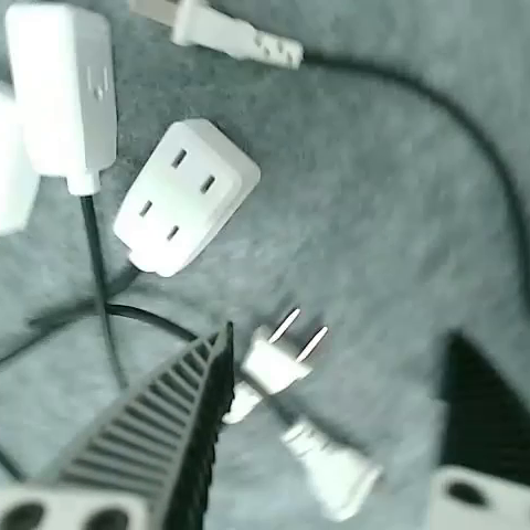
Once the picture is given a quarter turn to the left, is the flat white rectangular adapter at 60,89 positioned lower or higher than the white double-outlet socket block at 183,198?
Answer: Lower
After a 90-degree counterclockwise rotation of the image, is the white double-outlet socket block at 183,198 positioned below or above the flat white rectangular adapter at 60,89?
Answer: Above
